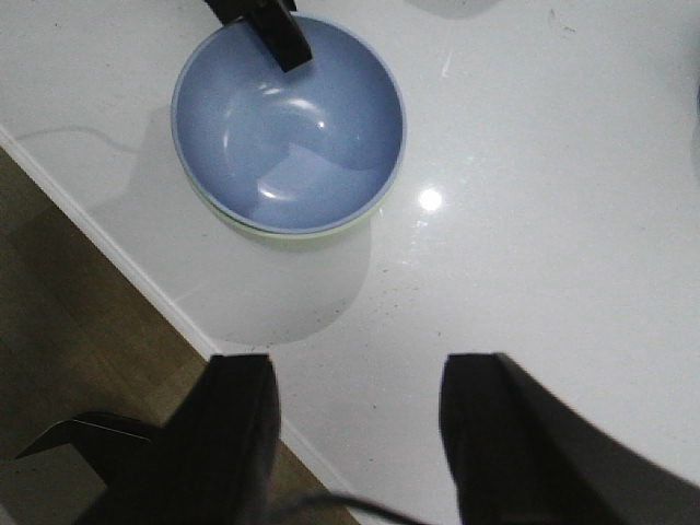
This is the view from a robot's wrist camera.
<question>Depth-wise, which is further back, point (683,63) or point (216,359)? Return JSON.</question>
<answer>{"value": "point (683,63)"}</answer>
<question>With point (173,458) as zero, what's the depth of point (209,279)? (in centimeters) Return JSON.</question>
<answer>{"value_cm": 26}</answer>
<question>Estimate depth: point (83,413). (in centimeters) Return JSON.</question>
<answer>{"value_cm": 99}</answer>
